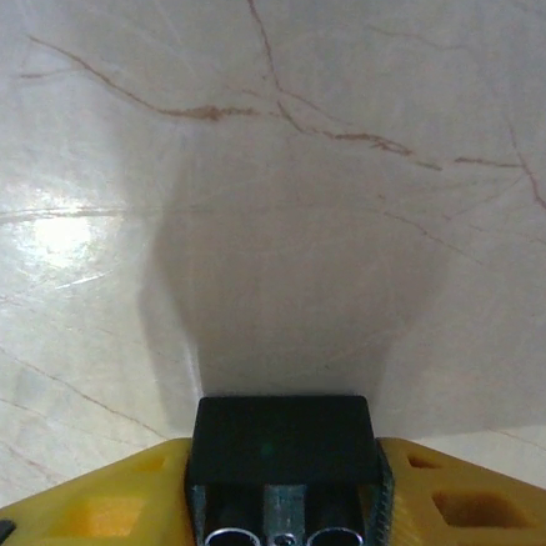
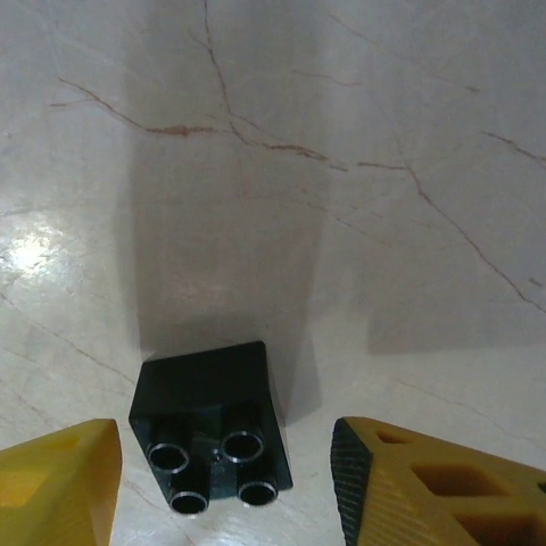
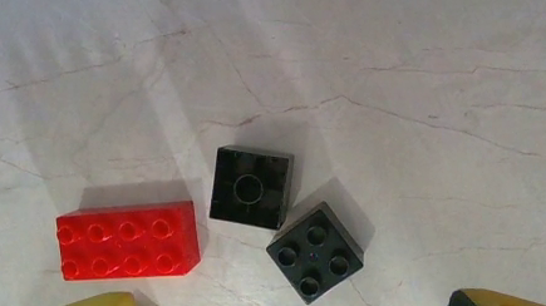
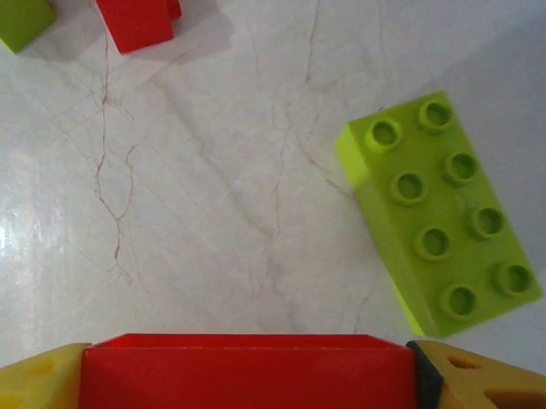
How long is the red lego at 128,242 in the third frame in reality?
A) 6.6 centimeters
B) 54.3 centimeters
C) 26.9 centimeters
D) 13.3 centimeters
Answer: A) 6.6 centimeters
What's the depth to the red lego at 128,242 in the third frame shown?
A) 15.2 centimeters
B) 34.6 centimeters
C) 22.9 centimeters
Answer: C) 22.9 centimeters
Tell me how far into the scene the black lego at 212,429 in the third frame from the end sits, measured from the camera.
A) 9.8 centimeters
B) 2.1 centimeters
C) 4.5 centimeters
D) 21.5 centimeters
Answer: A) 9.8 centimeters
